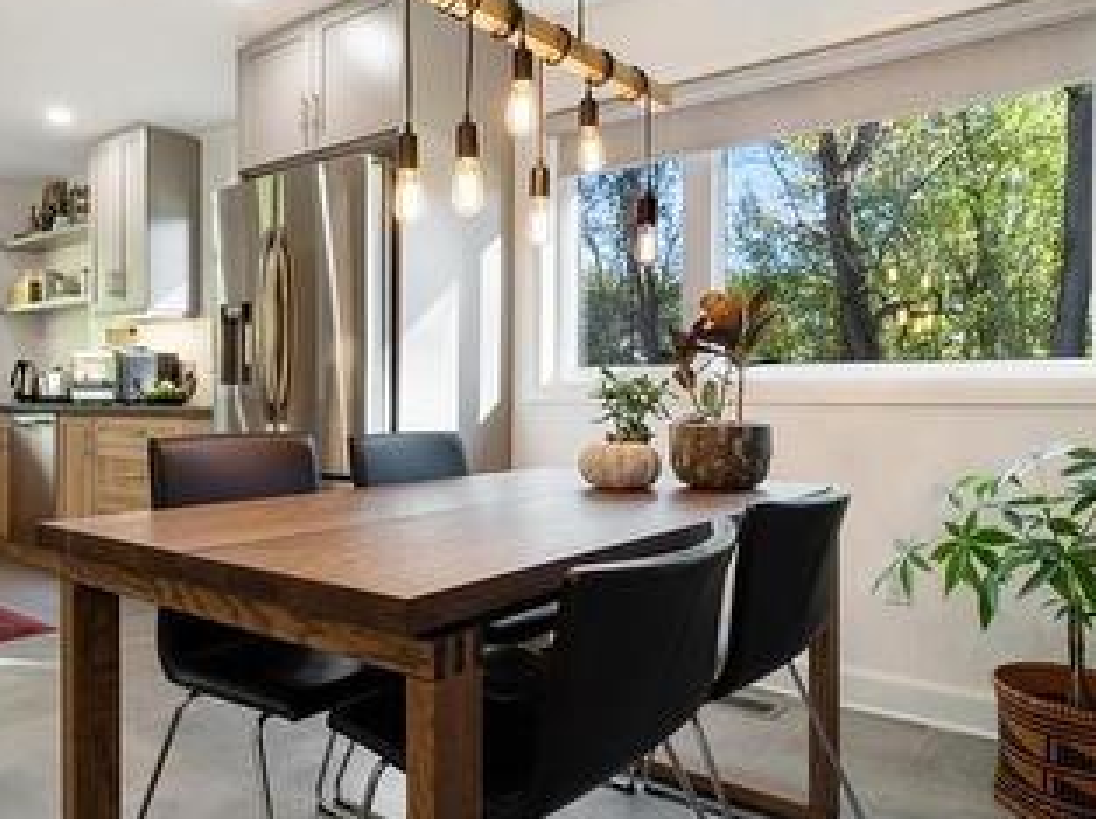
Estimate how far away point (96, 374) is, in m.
5.160
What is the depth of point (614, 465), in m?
2.029
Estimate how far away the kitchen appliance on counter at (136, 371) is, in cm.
509.4
